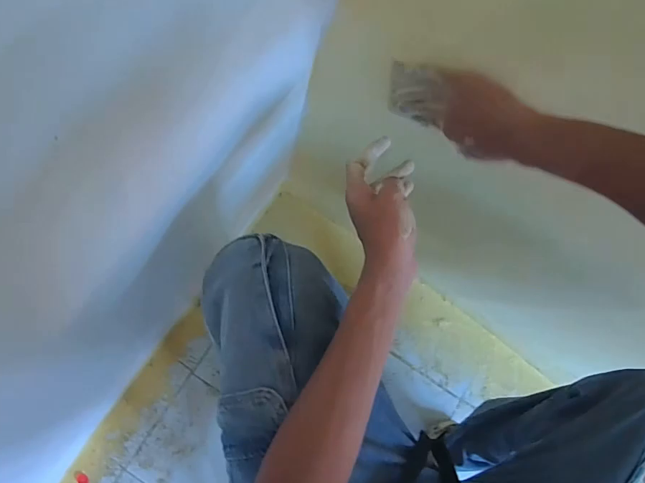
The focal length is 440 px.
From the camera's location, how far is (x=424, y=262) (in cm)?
104.0

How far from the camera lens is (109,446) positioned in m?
0.854

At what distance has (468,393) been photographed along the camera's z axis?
3.418ft

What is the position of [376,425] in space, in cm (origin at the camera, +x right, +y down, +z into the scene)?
(6.3, 19.8, 44.7)

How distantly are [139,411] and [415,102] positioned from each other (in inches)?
34.04

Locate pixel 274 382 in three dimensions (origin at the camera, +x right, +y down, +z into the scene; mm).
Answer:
(-44, 132, 398)

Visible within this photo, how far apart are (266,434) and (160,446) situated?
656 millimetres

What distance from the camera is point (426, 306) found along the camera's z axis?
1.074m

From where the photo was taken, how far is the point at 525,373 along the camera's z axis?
1.092m

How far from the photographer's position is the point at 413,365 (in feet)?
3.377

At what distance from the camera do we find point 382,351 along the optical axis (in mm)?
391

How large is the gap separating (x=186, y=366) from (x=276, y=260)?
62.7 cm

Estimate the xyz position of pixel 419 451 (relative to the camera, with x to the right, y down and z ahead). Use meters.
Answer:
(0.119, 0.239, 0.460)

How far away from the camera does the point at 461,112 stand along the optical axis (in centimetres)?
44.4

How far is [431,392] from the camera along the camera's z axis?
1.036 m
